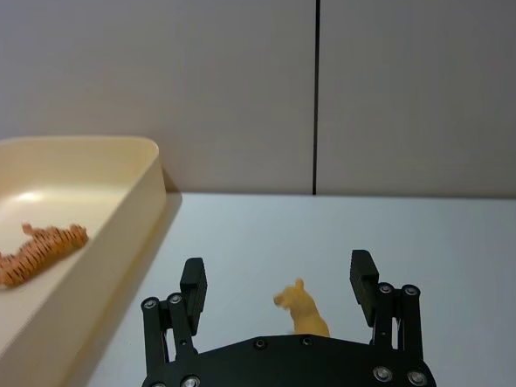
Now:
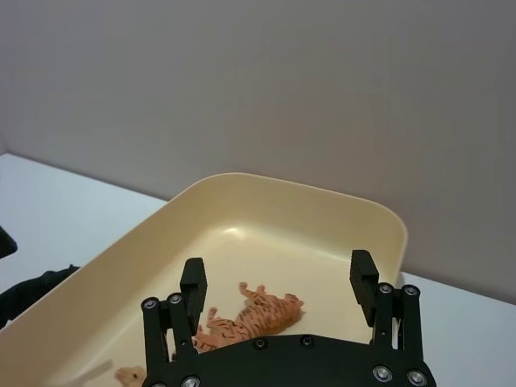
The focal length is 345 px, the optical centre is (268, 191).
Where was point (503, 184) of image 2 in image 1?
[217, 105]
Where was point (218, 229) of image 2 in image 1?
[13, 196]
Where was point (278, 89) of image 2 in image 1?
[26, 53]
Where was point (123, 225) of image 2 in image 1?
out of view
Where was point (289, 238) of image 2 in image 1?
[82, 190]
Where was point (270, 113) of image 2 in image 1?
[28, 76]
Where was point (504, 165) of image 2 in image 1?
[211, 89]
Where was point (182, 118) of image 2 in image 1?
out of view
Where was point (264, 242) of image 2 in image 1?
[60, 199]
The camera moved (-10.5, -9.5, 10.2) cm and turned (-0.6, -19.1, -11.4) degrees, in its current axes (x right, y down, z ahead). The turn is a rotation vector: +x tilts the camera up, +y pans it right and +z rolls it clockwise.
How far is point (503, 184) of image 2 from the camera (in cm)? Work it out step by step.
In image 1: (217, 105)
Lens distortion: small
Corrected for the turn = (217, 105) rotated by (0.6, 19.1, 11.4) degrees = (351, 103)
Shift in x = 351 − 503 = -152 px
Pixels from centre = 351 − 268 = 83 px
Depth = (focal length × move right − pixels from centre × move ahead) ÷ shift = (345 × (-10.5) − 83 × 10.2) ÷ (-152) = (-3622.5 − 846.6) ÷ (-152) = -4469.1 ÷ (-152) = 29.4 cm
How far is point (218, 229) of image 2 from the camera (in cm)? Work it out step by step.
In image 1: (13, 196)
Lens distortion: small
Corrected for the turn = (13, 196) rotated by (0.6, 19.1, 11.4) degrees = (163, 160)
Shift in y = 160 − 229 = -69 px
Pixels from centre = 160 − 191 = -31 px
Depth = (focal length × move down − pixels from centre × move ahead) ÷ shift = (345 × (-9.5) − (-31) × 10.2) ÷ (-69) = (-3277.5 − (-316.2)) ÷ (-69) = -2961.3 ÷ (-69) = 42.9 cm
